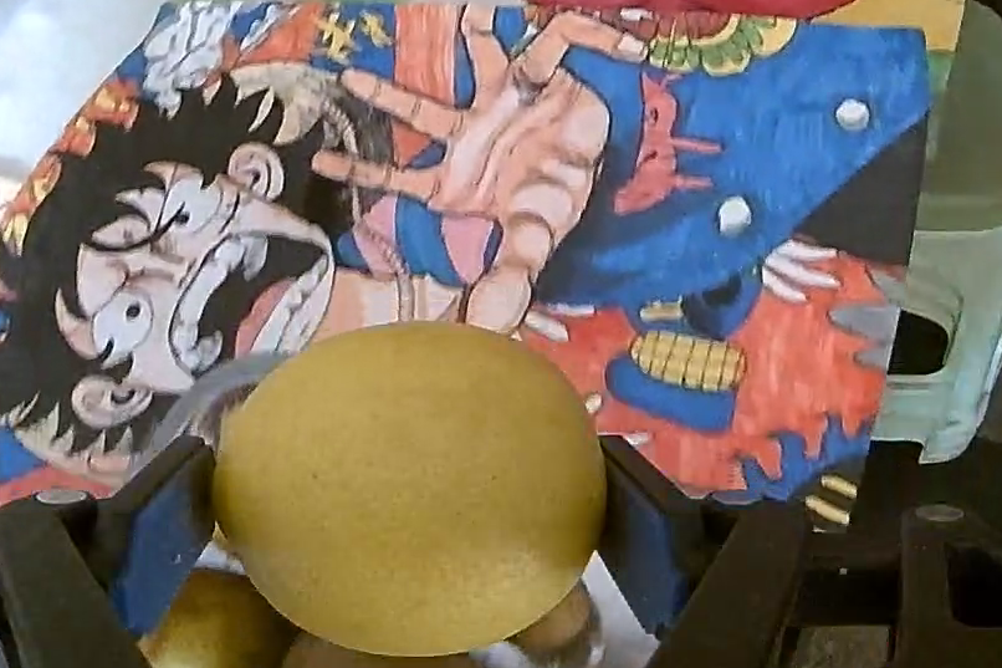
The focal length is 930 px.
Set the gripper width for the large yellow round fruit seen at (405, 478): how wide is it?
51 millimeters

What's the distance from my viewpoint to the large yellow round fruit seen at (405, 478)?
110 millimeters, roughly.

